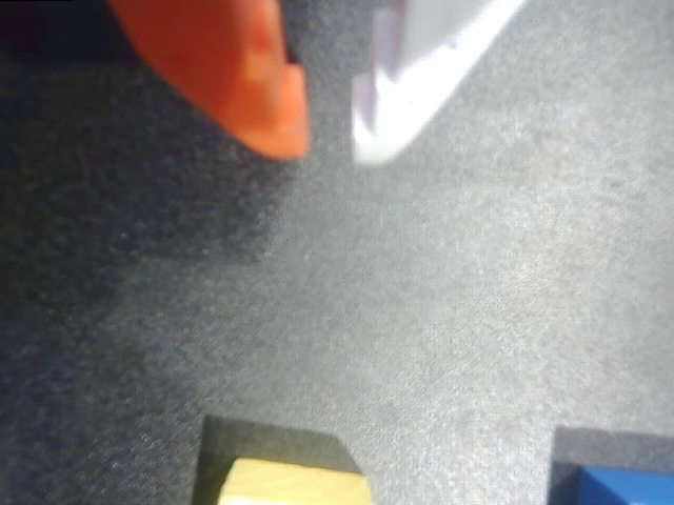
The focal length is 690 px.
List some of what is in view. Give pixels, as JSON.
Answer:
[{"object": "yellow cube", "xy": [294, 484]}]

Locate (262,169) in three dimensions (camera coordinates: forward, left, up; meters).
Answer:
(0.111, 0.016, 0.013)

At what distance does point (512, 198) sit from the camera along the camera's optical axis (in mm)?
115

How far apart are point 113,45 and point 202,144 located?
0.073 feet

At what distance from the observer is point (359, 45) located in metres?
0.114

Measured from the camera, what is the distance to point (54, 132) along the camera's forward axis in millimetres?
109

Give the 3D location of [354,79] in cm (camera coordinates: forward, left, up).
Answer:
(11.4, 0.1, 2.8)

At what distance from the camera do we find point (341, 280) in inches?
4.39

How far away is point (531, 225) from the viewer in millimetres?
115

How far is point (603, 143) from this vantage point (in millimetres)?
116

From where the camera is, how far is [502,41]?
0.381 feet

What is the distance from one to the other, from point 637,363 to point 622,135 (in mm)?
39

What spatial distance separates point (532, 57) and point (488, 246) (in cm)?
3.4

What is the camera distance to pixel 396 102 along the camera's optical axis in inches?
4.50

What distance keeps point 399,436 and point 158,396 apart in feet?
0.129
